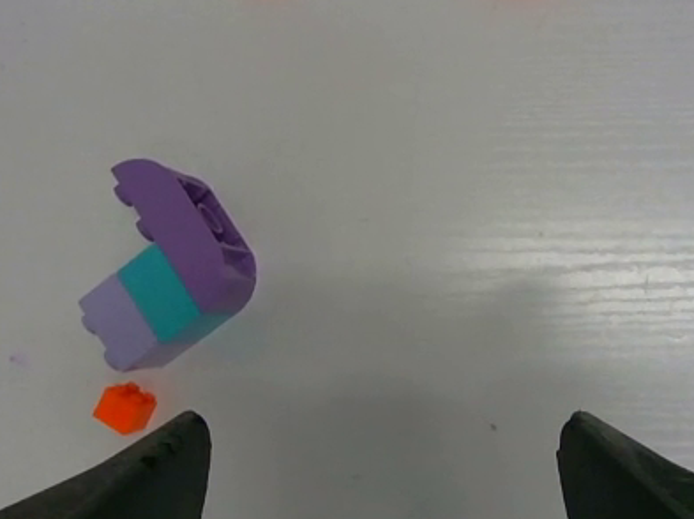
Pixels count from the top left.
If I rotate the picture 90 degrees clockwise, is the gripper below or above the orange stud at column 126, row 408?
a: above
b: below
=> b: below
To keep the orange stud in view, which half of the photo should you cover, the right or left?
a: right
b: left
=> a: right
Swiping the teal brick at column 149, row 279 toward the gripper: right or left, from the camera's view?
a: right
b: left
=> a: right
